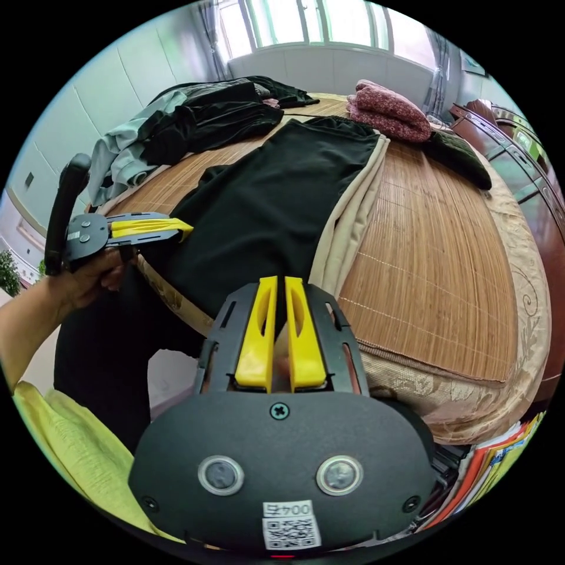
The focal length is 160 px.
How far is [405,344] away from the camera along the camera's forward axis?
0.462 ft

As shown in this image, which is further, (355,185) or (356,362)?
(355,185)

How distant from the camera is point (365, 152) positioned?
0.747 feet

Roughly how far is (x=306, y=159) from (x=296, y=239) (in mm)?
199

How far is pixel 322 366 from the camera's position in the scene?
0.064 meters

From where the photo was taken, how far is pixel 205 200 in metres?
0.236

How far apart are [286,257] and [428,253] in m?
0.209

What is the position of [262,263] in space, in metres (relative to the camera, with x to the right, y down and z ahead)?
(-0.024, -0.027, 0.190)

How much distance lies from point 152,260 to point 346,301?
280 mm

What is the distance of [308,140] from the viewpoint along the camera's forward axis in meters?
0.280

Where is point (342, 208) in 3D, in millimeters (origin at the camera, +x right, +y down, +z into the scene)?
(68, -88, 166)

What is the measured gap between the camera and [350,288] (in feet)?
0.566

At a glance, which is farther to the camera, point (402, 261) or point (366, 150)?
point (366, 150)

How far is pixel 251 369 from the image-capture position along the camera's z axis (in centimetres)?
6.3

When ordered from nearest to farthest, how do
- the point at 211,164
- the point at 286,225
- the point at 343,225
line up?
the point at 343,225
the point at 286,225
the point at 211,164

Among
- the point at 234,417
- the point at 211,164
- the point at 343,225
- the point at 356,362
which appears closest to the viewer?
the point at 234,417

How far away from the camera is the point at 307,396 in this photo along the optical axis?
49 mm

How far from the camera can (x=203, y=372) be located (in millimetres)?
61

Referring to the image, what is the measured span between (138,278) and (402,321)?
0.427 m

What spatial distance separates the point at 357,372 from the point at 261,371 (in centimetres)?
4.1

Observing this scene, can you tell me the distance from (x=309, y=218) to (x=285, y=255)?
0.065 meters

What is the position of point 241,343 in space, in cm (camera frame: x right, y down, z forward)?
(-1.9, 2.7, 7.2)

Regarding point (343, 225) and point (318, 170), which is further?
point (318, 170)
